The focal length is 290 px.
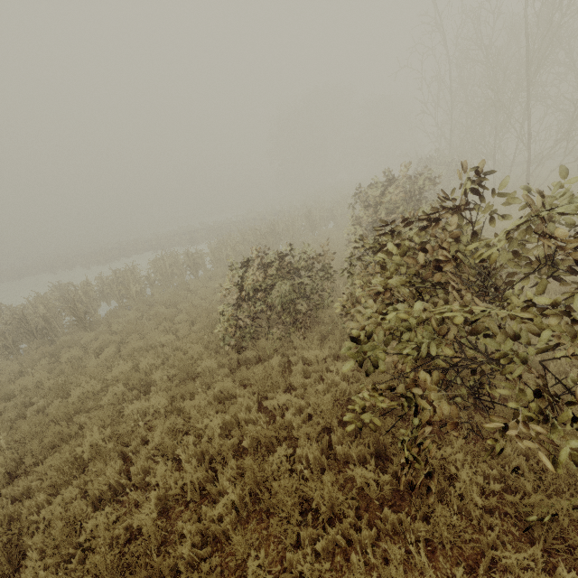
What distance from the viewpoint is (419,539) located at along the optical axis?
341cm

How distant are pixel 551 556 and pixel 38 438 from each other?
8854mm

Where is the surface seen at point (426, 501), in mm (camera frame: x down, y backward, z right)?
(2594, -3525, 1680)

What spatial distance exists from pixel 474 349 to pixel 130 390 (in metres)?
7.20

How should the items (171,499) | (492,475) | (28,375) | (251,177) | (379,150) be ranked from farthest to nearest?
(251,177), (379,150), (28,375), (171,499), (492,475)

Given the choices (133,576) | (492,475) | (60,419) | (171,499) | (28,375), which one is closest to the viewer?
(133,576)

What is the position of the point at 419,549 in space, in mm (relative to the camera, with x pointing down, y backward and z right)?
(2997, -3324, 1501)

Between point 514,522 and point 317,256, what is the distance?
5.52 metres

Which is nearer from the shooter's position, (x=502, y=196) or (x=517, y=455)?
(x=502, y=196)

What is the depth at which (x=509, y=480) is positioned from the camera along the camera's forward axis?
3.61 metres

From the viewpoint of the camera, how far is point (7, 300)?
89.7 ft

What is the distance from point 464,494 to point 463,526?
0.41 m

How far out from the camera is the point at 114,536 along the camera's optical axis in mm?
3721

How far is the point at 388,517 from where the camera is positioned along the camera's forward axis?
3.57 metres

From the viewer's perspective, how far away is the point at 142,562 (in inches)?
127

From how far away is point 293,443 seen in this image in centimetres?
503

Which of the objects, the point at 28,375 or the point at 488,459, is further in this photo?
the point at 28,375

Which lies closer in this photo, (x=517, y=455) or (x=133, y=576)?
(x=133, y=576)

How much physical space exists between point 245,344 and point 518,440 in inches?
243

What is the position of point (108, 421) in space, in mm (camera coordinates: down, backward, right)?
(2826, -6172, -3848)

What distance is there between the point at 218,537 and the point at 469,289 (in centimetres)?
467

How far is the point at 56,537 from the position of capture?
3955 millimetres
